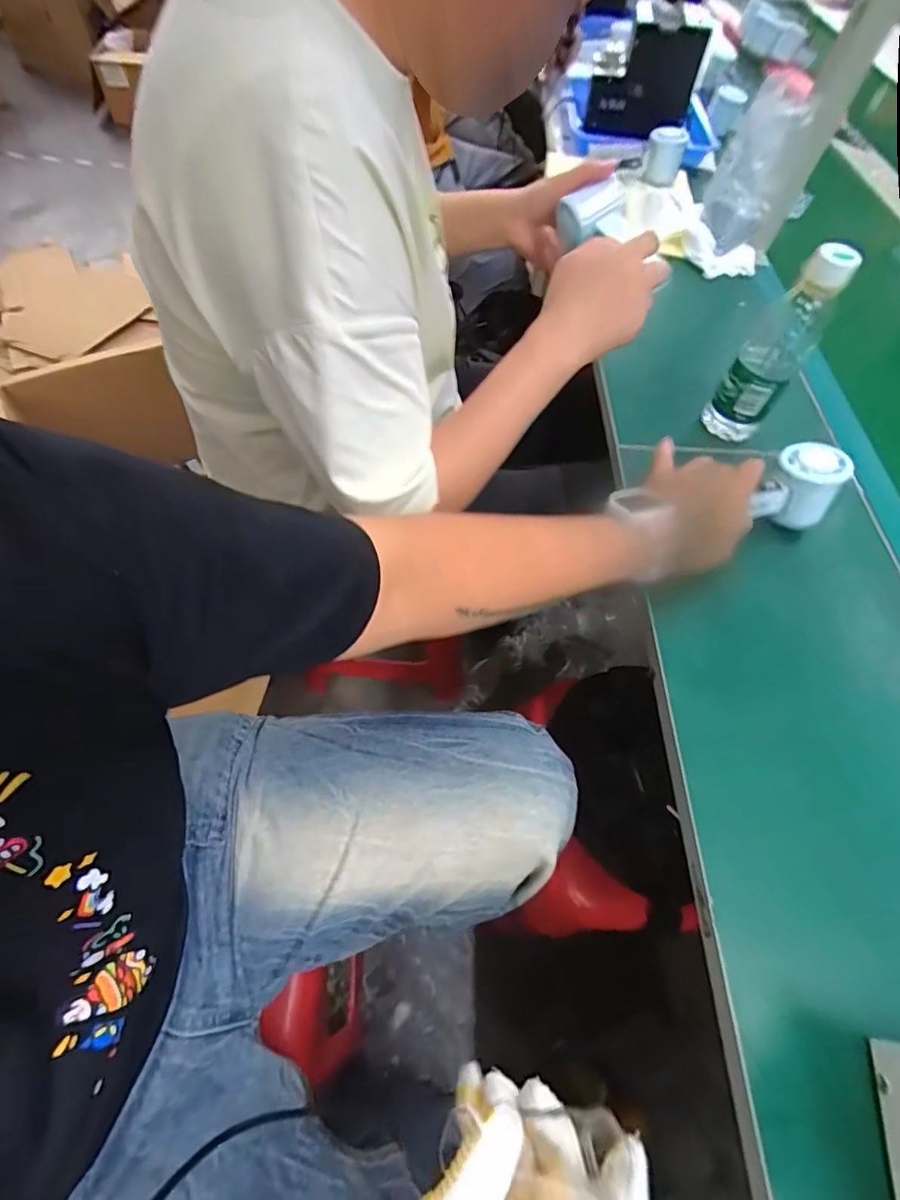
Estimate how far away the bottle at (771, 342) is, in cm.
49.7
